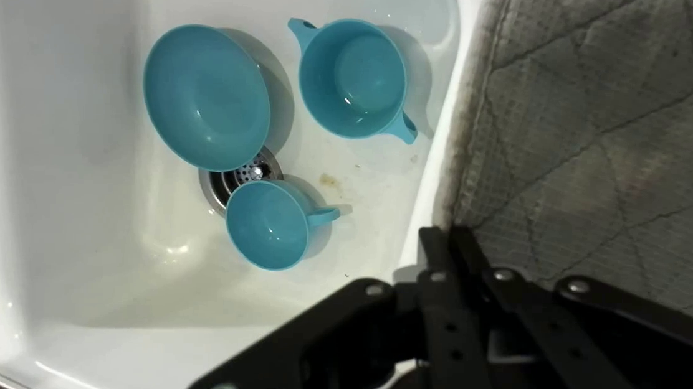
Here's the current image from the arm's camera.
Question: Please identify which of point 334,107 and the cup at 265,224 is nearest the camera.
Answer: Point 334,107.

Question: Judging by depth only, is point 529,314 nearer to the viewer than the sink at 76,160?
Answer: Yes.

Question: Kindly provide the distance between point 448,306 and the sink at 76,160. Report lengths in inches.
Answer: Approximately 18.8 inches.

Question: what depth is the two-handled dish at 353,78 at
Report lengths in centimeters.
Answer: Approximately 42.6 centimeters.

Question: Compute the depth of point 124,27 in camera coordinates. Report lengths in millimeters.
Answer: Approximately 468 millimeters.

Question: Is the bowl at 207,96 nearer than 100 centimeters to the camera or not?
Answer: Yes.

